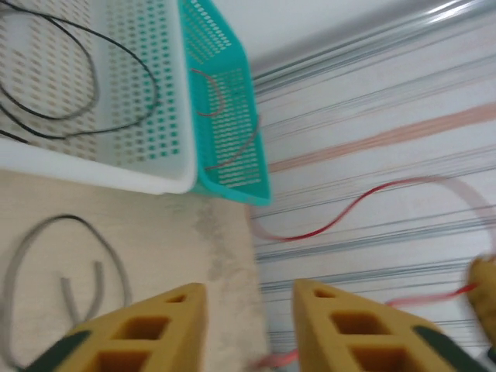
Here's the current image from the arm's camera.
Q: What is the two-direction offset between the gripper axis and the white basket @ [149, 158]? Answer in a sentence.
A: Move the gripper 11.1 cm to the left and 5.2 cm down.
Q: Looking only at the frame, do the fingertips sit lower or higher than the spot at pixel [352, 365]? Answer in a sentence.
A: The fingertips are higher in the frame.
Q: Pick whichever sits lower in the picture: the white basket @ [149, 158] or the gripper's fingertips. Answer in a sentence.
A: The gripper's fingertips are lower in the picture.
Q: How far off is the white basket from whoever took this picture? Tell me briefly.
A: Maybe 34.2 cm.
